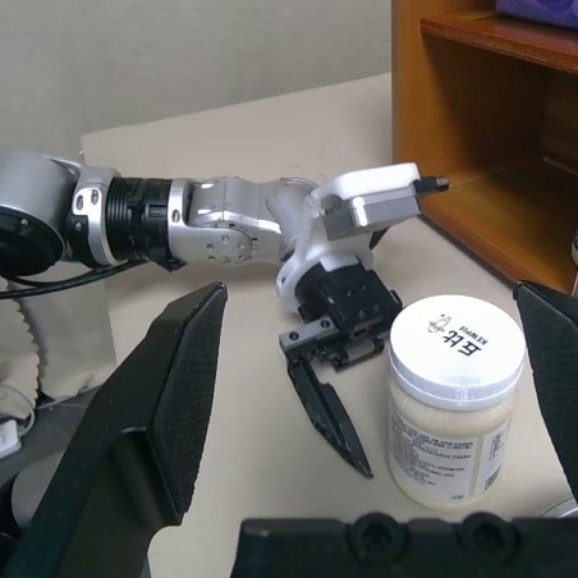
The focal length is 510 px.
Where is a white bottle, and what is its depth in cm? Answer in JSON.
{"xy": [457, 348], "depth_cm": 20.1}
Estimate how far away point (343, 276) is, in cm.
28.2
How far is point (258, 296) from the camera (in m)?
0.389
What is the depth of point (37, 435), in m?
1.025
